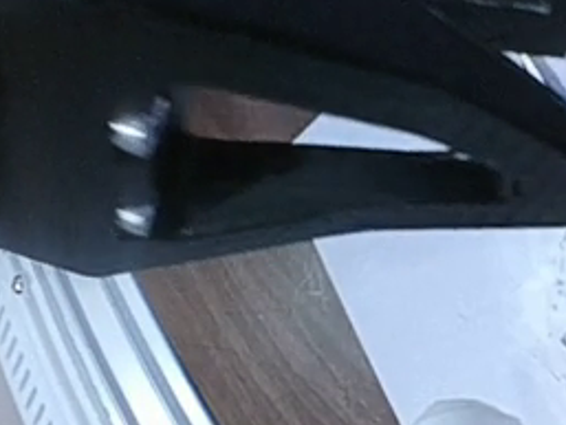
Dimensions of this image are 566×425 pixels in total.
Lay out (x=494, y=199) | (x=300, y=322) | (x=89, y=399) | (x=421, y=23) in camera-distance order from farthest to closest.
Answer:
1. (x=89, y=399)
2. (x=300, y=322)
3. (x=494, y=199)
4. (x=421, y=23)

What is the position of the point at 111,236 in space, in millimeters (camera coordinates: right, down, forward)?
(-24, 3, 103)

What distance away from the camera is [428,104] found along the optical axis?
0.260 feet

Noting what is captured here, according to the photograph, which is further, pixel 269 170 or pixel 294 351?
pixel 294 351

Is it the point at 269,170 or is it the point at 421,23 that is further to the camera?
the point at 269,170

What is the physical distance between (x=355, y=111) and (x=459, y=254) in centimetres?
13.8

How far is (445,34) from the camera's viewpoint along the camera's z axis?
77mm

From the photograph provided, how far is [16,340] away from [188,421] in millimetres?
149

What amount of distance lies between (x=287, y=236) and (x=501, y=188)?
3.1cm

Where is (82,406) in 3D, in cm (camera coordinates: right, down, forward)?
(-9.7, 8.9, 33.8)

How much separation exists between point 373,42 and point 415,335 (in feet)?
0.516

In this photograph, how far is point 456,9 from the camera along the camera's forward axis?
0.395 ft

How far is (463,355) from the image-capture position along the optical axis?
205 mm

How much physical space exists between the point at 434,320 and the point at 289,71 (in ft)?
0.506

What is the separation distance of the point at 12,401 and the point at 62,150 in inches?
13.77

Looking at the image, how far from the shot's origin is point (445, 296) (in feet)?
0.691

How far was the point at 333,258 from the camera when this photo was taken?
0.242 meters

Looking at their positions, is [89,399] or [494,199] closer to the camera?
[494,199]

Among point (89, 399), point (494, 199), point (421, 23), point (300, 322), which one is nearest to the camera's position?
point (421, 23)

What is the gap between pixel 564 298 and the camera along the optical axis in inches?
7.31

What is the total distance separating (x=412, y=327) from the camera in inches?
8.58

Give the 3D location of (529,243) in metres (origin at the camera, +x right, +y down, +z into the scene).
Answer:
(0.066, 0.008, 0.194)

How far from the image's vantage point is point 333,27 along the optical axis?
6.9 centimetres
